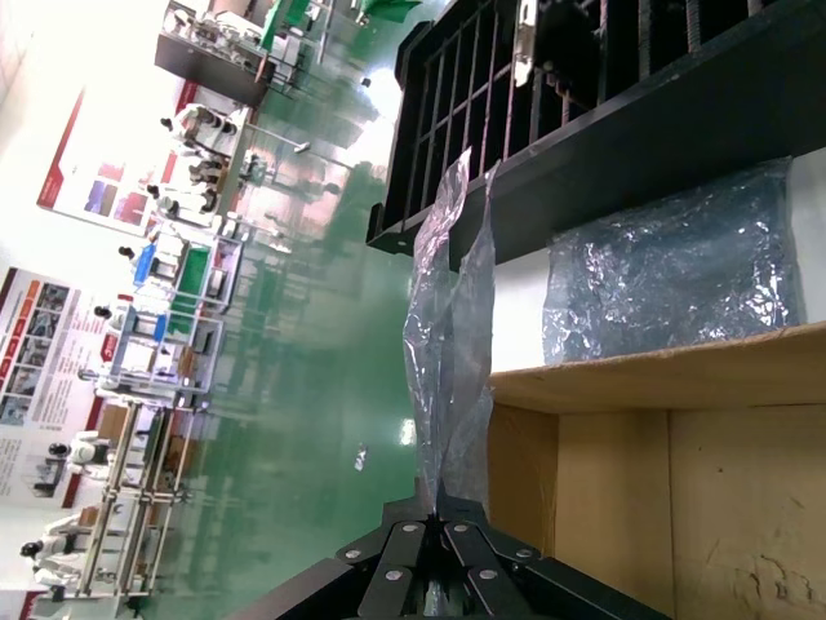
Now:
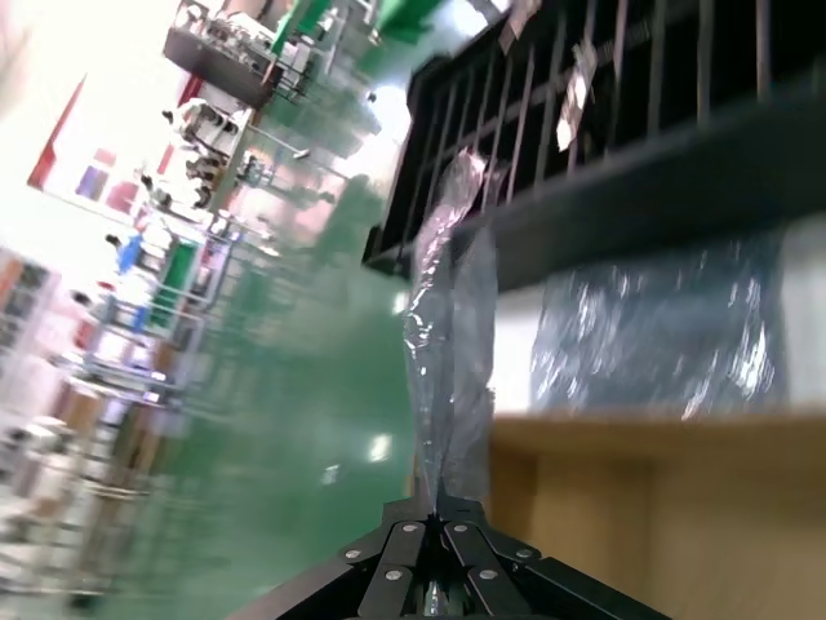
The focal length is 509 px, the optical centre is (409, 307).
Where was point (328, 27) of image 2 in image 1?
[315, 16]
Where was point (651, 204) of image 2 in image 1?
[648, 149]
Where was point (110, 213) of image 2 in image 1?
[121, 226]
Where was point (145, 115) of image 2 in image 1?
[144, 125]
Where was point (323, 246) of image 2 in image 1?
[332, 237]
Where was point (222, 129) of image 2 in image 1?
[221, 131]
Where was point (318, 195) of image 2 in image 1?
[322, 187]
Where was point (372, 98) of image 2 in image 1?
[366, 83]
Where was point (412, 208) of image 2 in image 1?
[411, 184]
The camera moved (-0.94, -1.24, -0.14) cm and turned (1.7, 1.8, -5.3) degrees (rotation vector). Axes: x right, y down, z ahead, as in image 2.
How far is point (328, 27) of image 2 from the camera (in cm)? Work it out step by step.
Same point in image 1: (315, 16)
Lens distortion: small
Without the rotation = (315, 16) rotated by (-1.7, -1.8, 5.3) degrees = (326, 26)
Parallax in x = 326 − 328 = -2 px, too small to triangulate
Estimated depth ≈ 596.3 cm
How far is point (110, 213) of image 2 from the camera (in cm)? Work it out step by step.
Same point in image 1: (121, 226)
Lens distortion: small
Without the rotation = (121, 226) rotated by (-1.7, -1.8, 5.3) degrees = (109, 213)
Parallax in x = 109 − 110 = -1 px, too small to triangulate
Estimated depth ≈ 691.4 cm
